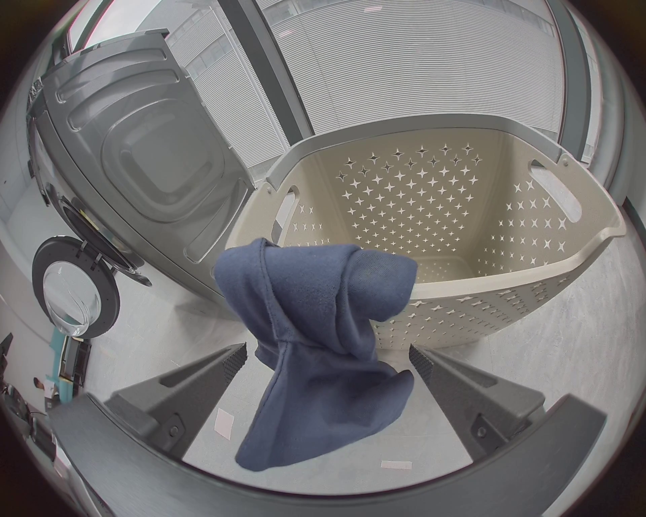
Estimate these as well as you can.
What depth would a depth sensor at the camera report for pixel x=369, y=162? Use a full sentence.
The distance from the camera to pixel x=369, y=162 comes out to 260 mm.
Estimate the camera's range to pixel x=342, y=184. Use a full sentence.
From the look of it, pixel x=342, y=184 is 299 mm from the camera.
depth check: pixel x=288, y=387 vs pixel x=211, y=297, which is farther
Use a full sentence.
Between pixel x=288, y=387 and pixel x=211, y=297, the more distant from the lens is pixel x=211, y=297.
In this photo, does pixel x=234, y=214 lie less than 1100 mm from the point the shot was taken from?
yep
For pixel x=287, y=124 and pixel x=347, y=331, which is farther from the camera? Use a full sentence.
Comparing pixel x=287, y=124 with pixel x=347, y=331, the object at greater depth is pixel x=287, y=124.
What distance separates pixel x=234, y=214 from pixel x=347, y=331? Use a full sentence.
Pixel x=234, y=214 and pixel x=347, y=331 are 470 mm apart.
